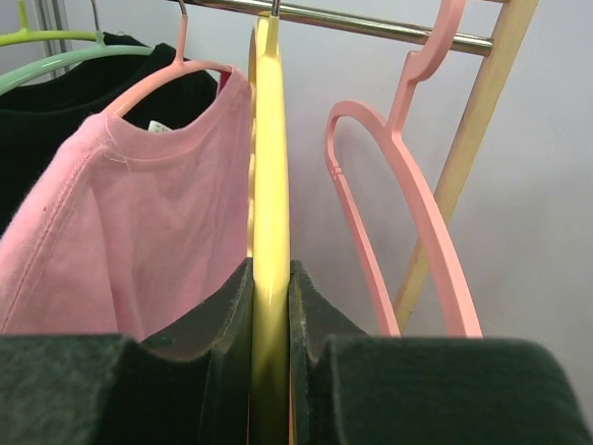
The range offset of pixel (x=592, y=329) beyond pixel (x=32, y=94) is 6.3 inches.
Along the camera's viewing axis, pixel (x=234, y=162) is 14.5 inches out.
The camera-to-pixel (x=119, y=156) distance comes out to 8.8 inches.
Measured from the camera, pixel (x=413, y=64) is 9.2 inches away.
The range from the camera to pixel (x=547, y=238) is 16.6 inches.
